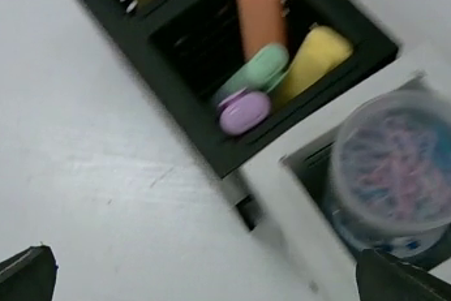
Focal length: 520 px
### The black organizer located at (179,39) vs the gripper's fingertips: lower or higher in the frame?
higher

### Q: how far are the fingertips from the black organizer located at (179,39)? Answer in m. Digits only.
0.167

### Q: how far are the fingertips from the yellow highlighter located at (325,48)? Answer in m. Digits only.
0.140

